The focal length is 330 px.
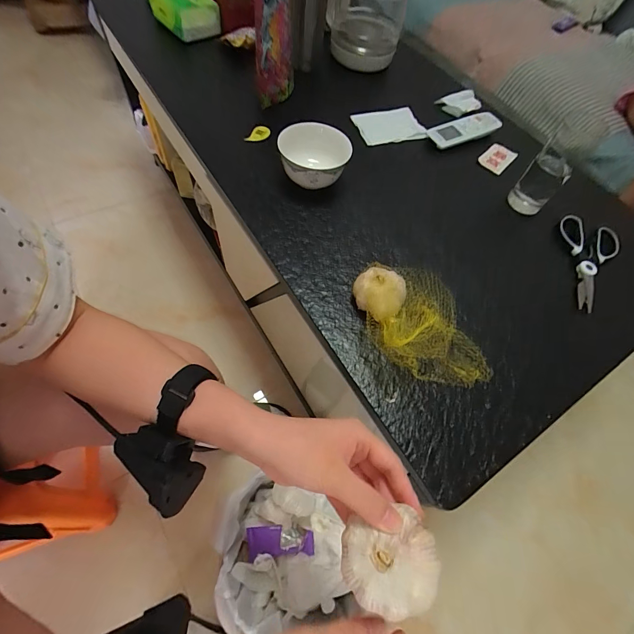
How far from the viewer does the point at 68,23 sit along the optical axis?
133.7 centimetres

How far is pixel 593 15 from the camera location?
1256 mm

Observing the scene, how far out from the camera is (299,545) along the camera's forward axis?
1.541 feet

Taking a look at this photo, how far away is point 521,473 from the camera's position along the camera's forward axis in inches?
28.45

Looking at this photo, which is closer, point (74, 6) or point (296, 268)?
point (296, 268)

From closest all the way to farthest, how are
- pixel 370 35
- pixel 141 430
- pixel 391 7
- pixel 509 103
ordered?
pixel 141 430
pixel 391 7
pixel 370 35
pixel 509 103

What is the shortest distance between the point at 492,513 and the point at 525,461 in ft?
0.444

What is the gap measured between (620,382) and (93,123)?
192.8 cm

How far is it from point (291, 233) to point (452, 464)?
1.183ft

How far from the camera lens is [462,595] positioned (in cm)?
64.1

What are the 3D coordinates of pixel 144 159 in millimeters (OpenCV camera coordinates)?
(-594, -541, 1134)

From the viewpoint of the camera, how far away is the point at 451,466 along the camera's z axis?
1.145 ft

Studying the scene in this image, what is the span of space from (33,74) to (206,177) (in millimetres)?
1457

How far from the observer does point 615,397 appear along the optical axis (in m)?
0.801

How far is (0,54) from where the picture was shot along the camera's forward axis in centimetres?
133.3

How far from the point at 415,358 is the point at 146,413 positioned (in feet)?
0.881

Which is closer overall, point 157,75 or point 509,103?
point 157,75

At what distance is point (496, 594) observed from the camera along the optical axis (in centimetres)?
63.8

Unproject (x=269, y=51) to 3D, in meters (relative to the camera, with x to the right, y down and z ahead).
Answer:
(-0.080, -0.444, 0.551)

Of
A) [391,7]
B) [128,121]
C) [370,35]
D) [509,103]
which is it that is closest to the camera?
[391,7]

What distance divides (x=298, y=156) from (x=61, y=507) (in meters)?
0.700

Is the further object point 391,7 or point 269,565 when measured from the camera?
point 391,7

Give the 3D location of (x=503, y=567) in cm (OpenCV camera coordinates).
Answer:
(37.4, 50.1, 65.9)
